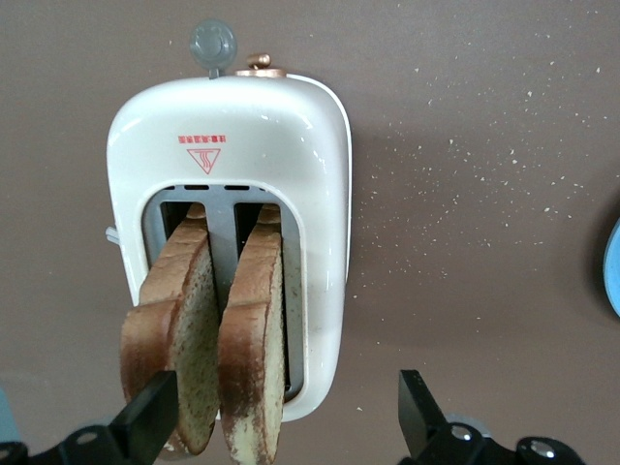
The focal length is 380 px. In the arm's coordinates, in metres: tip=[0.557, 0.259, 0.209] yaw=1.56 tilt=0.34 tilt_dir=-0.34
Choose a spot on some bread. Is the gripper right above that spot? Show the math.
Bread: pixel (250, 341)
Spot straight below the gripper: (305, 308)
Offset right in the picture ≈ -0.013 m
Offset up in the picture ≈ 0.026 m, ignoring height (the point only appears below the landing spot because of the viewpoint)
Picture right, in the arm's axes = (cos(yaw), sin(yaw)) = (cos(1.56), sin(1.56)) = (0.011, 1.000)
Picture up, in the arm's axes = (-sin(yaw), cos(yaw)) = (-1.000, 0.011)
Move = offset right · picture right + offset up · picture up = -0.013 · (0.011, 1.000) + 0.026 · (-1.000, 0.011) = (-0.026, -0.013) m
New position = tip + move = (0.557, 0.259) + (-0.026, -0.013) = (0.531, 0.246) m
Length of the move = √((-0.026)² + (-0.013)²) = 0.029 m
Lined up (within 0.02 m)? 0.029 ≥ 0.02, so no
